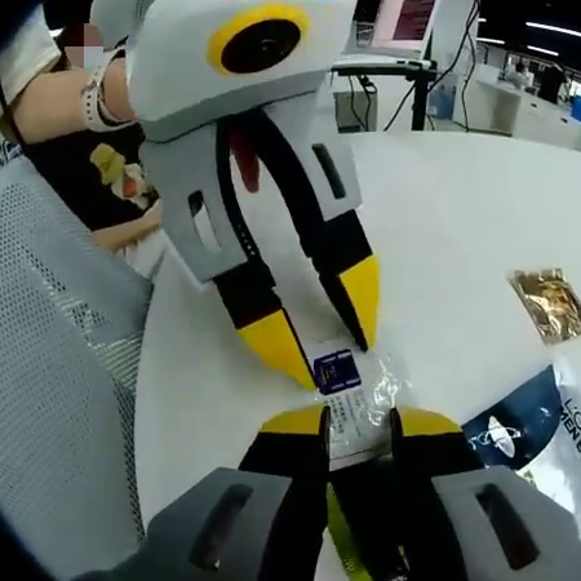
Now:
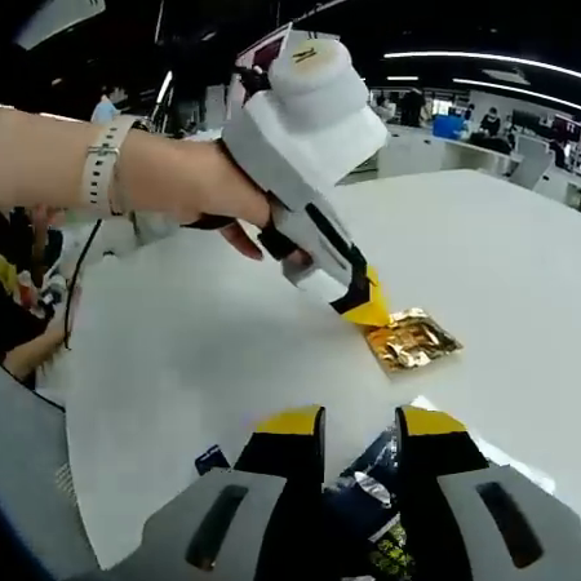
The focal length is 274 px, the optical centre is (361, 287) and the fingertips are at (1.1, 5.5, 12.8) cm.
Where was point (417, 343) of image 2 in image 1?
[565, 311]
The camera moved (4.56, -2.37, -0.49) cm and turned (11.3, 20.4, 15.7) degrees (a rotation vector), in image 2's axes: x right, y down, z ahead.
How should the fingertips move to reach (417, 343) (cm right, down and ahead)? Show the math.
In image 1: (565, 311)
Lens distortion: too large to triangulate
Depth by eye ≈ 20.9 cm
Right of the camera ≈ 4.4 cm
Down from the camera ≈ 4.4 cm
Offset = (right, down, depth) - fingertips = (4.4, 4.4, 20.9) - (1.1, 5.5, 12.8) = (3.3, -1.1, 8.1) cm
Between the fingers? no
